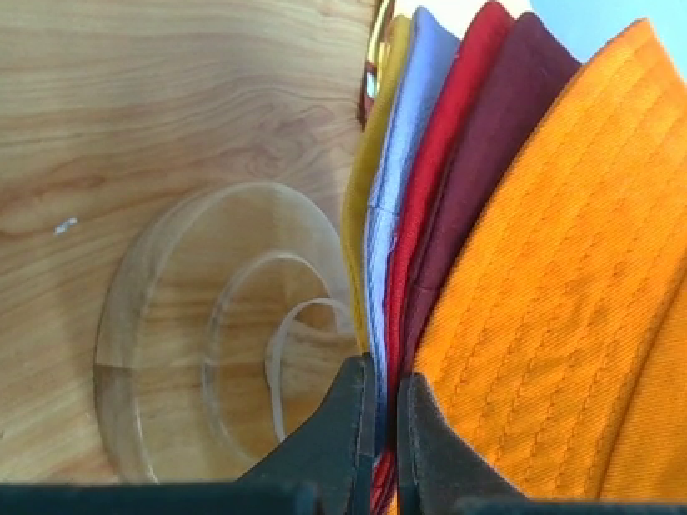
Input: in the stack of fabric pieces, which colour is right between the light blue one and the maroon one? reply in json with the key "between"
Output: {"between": "red"}
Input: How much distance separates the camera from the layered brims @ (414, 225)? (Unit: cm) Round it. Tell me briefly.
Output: That's 15 cm.
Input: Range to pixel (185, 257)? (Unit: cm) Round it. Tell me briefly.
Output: That's 25 cm.
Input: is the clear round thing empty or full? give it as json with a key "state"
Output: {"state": "empty"}
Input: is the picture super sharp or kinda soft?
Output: kinda soft
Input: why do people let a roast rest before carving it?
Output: so it stays juicy
